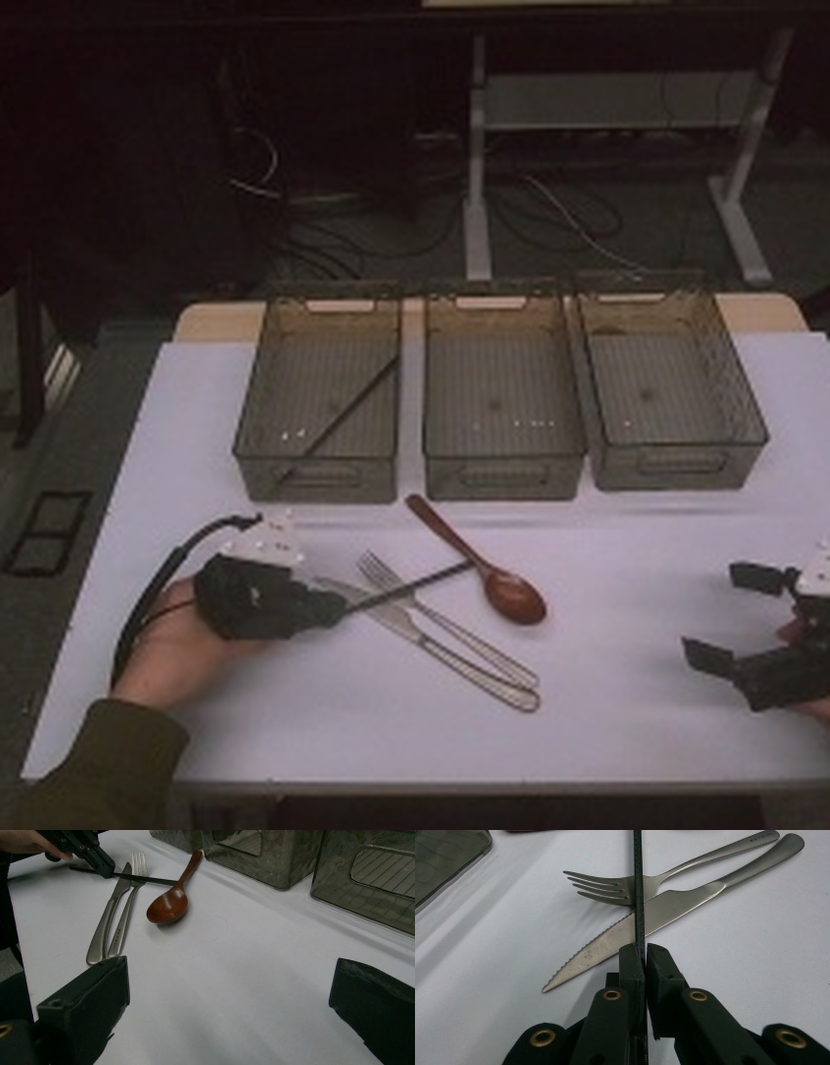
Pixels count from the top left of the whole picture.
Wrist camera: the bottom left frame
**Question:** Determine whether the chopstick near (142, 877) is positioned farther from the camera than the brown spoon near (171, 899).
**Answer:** yes

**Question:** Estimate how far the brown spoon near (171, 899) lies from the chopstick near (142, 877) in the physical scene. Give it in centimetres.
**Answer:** Roughly 10.0 cm in a straight line.

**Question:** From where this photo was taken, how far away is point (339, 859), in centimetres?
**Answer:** 18.7 cm or so.

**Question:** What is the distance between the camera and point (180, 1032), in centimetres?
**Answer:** Estimated at 14.9 cm.

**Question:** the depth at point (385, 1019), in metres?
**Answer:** About 0.064 m.

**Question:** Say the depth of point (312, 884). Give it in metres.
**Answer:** Depth: 0.219 m.

